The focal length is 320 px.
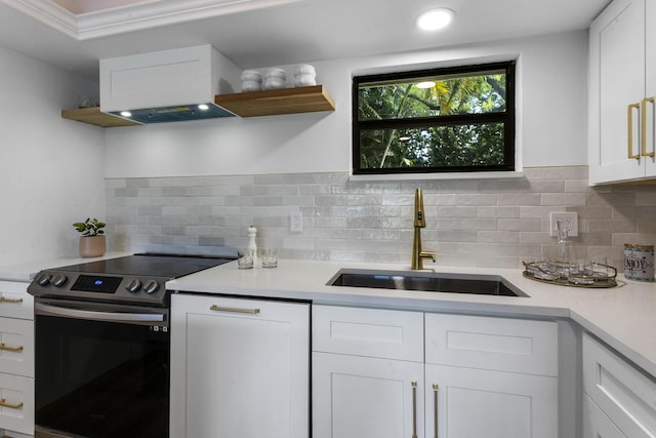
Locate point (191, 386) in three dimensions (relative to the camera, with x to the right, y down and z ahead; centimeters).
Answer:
(-60, 74, 141)

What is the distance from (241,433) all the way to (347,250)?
1.04 m

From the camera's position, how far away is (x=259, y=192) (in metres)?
2.07

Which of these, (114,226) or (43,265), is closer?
(43,265)

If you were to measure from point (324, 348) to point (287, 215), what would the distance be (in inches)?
37.5

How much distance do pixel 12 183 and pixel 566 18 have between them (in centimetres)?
306

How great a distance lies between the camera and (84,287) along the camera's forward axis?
1.51 metres

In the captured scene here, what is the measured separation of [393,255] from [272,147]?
3.34 ft

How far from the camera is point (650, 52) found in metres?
1.16

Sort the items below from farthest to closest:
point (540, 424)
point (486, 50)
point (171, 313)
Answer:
point (486, 50), point (171, 313), point (540, 424)

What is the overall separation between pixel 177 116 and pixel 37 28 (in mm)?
735

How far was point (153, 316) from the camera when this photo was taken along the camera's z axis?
1.42 metres

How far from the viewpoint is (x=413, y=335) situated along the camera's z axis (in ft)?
3.92

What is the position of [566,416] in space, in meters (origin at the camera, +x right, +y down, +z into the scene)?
(0.80, 0.67, 1.07)

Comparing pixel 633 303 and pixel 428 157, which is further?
pixel 428 157

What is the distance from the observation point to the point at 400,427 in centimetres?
120

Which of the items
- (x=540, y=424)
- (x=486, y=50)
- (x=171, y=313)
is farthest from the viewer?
(x=486, y=50)

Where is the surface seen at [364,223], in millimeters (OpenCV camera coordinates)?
(218, 25, 1911)

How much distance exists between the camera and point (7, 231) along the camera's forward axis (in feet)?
5.94

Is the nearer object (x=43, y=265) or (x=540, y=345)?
(x=540, y=345)

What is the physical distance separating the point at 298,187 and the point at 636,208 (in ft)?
5.72

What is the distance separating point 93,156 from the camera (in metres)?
2.30

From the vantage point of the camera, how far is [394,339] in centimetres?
121
